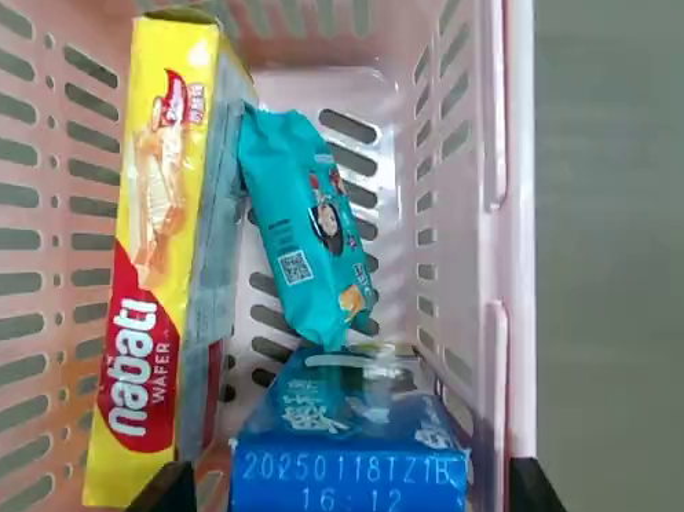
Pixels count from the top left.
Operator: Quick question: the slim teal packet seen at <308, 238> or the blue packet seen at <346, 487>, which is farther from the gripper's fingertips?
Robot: the slim teal packet
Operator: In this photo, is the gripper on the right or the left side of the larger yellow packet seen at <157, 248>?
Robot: right
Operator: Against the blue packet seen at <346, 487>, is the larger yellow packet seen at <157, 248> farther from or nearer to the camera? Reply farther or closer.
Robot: farther
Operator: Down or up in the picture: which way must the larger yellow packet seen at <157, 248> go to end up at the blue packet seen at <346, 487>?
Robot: down
